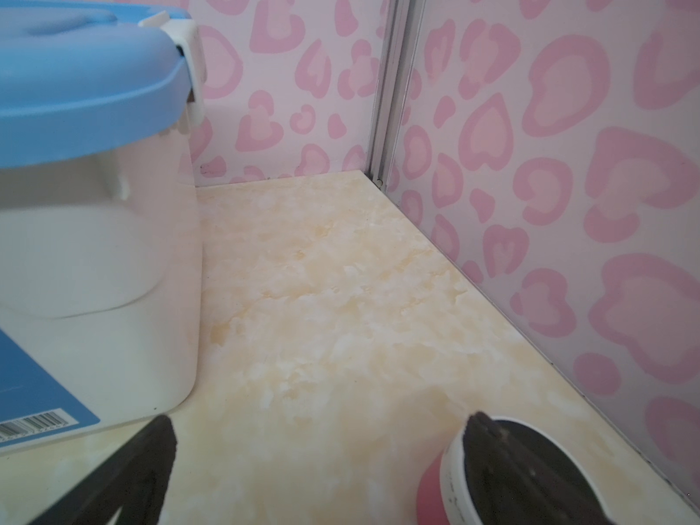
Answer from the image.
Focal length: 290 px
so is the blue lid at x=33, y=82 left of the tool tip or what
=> yes
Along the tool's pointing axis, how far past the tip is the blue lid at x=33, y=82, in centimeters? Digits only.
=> 1.2
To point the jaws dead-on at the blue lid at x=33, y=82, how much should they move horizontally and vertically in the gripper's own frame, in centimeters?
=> left 6.1; up 9.2
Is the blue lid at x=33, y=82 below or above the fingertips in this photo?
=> above
